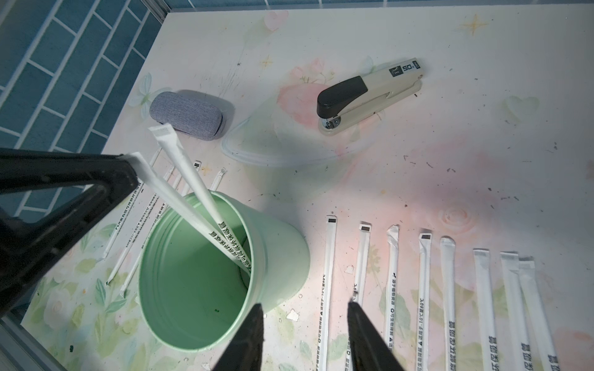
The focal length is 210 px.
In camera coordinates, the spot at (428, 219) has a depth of 26 cm.
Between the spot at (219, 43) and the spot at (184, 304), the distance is 47 cm.
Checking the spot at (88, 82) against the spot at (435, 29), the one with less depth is the spot at (435, 29).
